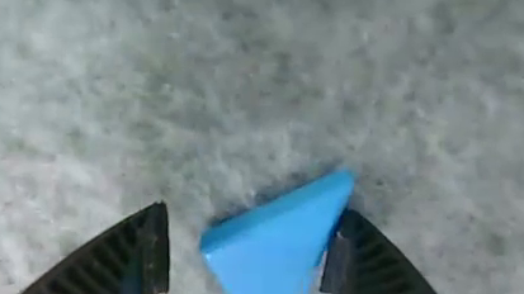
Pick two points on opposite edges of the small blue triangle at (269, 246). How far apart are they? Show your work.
Physical size ~ 2.3 cm
Opposite edges: (218, 224), (316, 267)
Apparent size = sqrt((316 - 218)**2 + (267 - 224)**2) = 107 px
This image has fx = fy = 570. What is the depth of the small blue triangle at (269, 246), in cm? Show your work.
Distance from the camera = focal length * physical size / apparent size = 570 * 2.3 / 107 = 12.3 cm
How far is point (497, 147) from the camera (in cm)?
11.6
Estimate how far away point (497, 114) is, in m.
0.11
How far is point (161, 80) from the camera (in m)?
0.11
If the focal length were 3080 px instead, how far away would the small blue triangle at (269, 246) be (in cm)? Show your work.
Distance from the camera = focal length * physical size / apparent size = 3080 * 2.3 / 107 = 66.2 cm
